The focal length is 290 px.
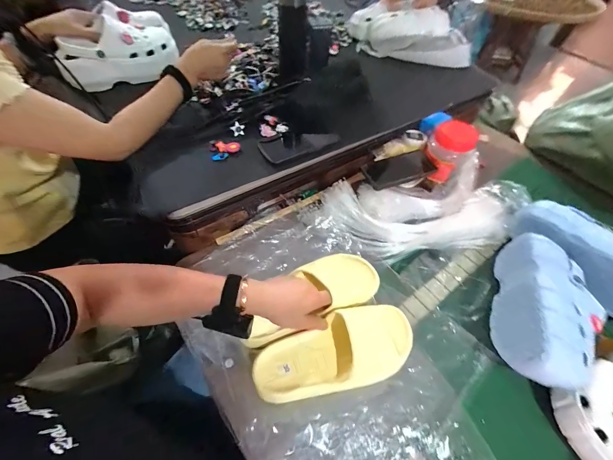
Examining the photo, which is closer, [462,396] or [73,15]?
[462,396]

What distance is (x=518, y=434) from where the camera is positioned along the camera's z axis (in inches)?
16.39

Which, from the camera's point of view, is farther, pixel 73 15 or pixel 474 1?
pixel 474 1

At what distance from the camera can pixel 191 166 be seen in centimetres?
54.0

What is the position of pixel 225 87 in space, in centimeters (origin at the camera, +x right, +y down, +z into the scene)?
(-18.9, -33.3, 66.5)

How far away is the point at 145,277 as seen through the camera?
361 millimetres

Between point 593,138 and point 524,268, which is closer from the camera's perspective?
point 524,268

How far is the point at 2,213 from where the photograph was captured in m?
0.539

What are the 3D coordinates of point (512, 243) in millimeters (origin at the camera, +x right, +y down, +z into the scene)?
(390, 25, 540)

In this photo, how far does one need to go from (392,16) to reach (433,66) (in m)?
0.194

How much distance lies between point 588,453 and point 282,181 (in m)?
0.609

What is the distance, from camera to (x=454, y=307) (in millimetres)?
509

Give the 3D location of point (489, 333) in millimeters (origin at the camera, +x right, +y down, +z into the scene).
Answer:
(309, 175, 484)

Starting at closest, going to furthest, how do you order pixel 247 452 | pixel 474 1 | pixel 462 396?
pixel 247 452 → pixel 462 396 → pixel 474 1

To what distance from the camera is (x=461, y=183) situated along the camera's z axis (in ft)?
2.177

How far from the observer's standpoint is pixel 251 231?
0.584 meters

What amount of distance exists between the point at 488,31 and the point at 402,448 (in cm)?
269.5

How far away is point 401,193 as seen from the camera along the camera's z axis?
0.620 meters

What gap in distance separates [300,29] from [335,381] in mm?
743

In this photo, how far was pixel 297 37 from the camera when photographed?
0.701m

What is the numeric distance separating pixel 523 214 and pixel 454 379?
349 millimetres

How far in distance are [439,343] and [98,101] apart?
0.902 m

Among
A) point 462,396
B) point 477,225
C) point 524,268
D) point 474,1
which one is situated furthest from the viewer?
point 474,1
